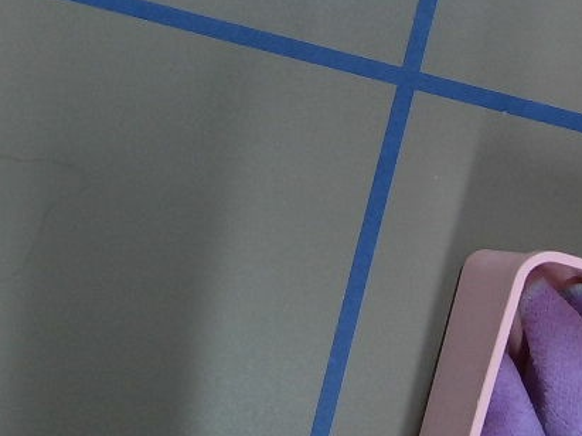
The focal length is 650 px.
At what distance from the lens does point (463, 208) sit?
0.353 meters

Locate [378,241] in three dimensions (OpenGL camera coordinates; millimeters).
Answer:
(48, -13, -353)

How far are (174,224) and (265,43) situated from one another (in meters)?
0.108

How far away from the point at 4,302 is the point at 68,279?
0.113 feet

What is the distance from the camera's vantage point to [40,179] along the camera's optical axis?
34.9 centimetres

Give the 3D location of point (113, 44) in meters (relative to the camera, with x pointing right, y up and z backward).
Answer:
(-0.093, 0.091, -0.345)

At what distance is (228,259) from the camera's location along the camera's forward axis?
0.353 meters

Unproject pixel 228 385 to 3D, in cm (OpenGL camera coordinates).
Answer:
(-3.3, -8.9, -35.8)

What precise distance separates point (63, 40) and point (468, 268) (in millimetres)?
243

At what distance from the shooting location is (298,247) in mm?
353

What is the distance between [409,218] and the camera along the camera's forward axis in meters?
0.353

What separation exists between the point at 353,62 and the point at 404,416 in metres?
0.193

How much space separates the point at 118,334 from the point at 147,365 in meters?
0.023

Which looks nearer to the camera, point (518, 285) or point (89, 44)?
point (518, 285)

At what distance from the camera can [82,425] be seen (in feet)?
1.176

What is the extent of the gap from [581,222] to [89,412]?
11.14 inches

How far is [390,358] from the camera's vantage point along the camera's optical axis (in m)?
0.357

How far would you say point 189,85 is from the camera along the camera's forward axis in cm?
34.7

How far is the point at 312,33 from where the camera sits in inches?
13.61

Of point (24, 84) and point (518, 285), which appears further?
point (24, 84)

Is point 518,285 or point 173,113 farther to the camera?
point 173,113
